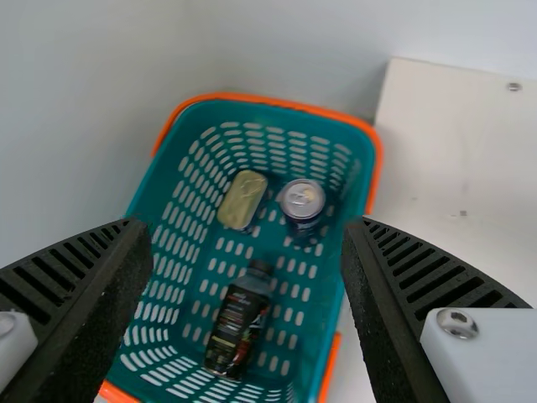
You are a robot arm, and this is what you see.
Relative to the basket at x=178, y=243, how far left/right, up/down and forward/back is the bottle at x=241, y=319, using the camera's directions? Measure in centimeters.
right 9.4 cm, then down 9.8 cm, then back 3.2 cm
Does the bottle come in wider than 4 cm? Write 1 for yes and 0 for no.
1
